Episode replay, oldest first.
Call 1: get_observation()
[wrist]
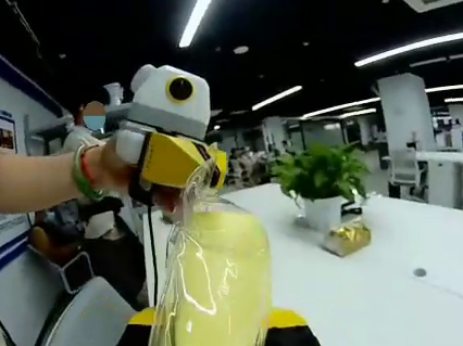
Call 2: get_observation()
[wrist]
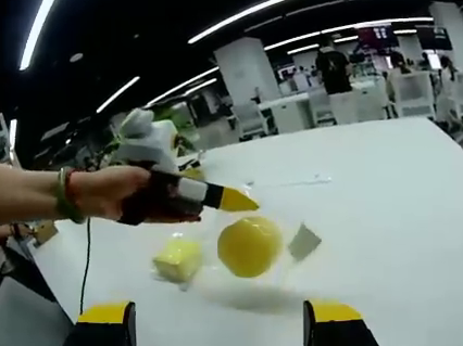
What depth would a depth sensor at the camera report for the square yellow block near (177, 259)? 14.8 inches
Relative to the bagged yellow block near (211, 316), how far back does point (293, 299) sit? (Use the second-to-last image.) 14.9 inches
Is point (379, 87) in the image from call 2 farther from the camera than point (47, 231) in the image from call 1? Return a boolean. True
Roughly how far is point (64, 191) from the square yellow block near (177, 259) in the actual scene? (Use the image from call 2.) 9.1 inches
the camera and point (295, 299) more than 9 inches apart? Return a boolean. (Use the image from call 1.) True
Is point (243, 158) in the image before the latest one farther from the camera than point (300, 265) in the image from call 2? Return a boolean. True
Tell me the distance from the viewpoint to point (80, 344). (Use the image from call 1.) 8.5 inches
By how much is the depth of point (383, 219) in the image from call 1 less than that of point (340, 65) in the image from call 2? 62.7 inches
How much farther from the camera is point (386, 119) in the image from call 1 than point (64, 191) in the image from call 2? 163.9 inches
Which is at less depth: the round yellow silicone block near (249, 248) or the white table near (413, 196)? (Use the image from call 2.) The round yellow silicone block
